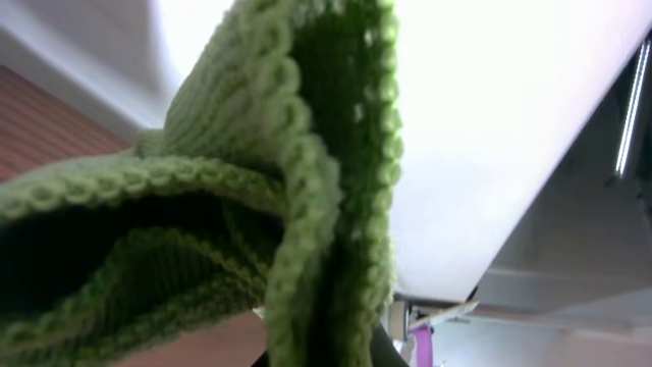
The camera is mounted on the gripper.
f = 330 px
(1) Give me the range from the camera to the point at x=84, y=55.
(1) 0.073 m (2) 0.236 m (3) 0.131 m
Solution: (2)
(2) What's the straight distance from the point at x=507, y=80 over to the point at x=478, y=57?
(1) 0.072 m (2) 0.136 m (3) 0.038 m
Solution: (3)
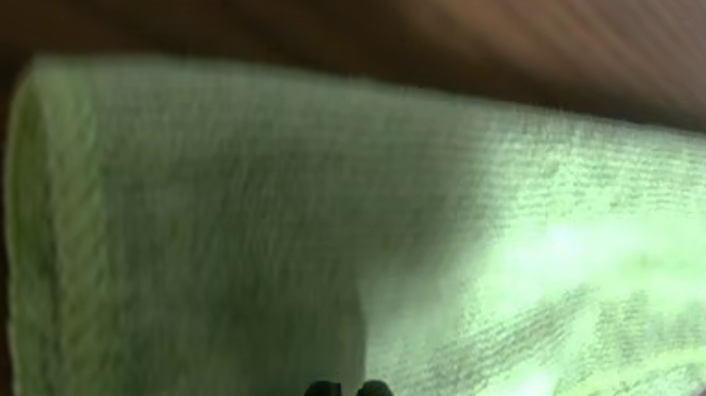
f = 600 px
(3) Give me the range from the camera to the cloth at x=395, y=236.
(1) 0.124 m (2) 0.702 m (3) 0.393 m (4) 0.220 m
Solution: (1)
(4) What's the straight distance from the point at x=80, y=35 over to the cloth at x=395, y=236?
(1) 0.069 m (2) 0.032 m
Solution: (1)
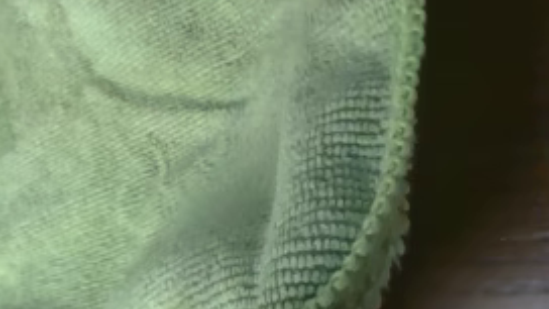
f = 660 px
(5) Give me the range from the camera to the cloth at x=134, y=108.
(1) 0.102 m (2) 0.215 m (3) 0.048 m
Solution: (2)
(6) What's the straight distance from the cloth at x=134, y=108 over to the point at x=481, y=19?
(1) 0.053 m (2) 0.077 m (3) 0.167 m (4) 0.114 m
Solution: (4)
